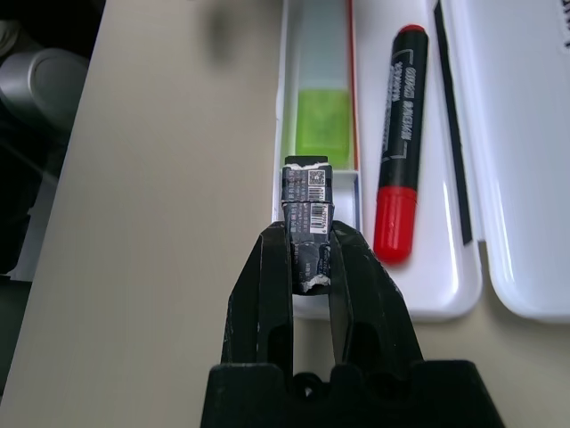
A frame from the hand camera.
- What's the z-distance of the marker seen at [401, 152] from the camera (millimeters)? No need to be exact.
- 157mm
- Depth reading at the dark stub seen at [307, 223] (millimeters)? No need to be exact.
- 116mm
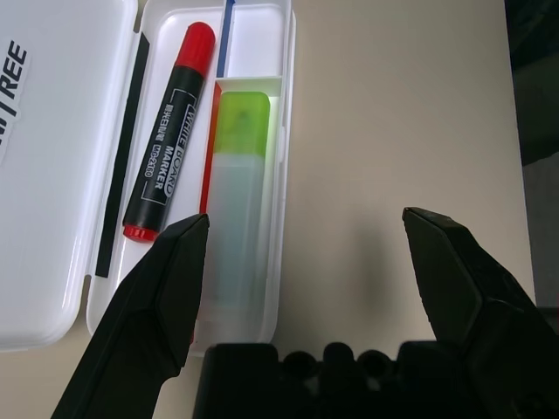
- What's the z-distance of the thin red-and-blue pencil seen at [225, 39] from the camera (millimeters)? No need to be exact.
- 198mm
- Depth reading at point [189, 365] (millimeters)? No need to be exact.
- 156mm
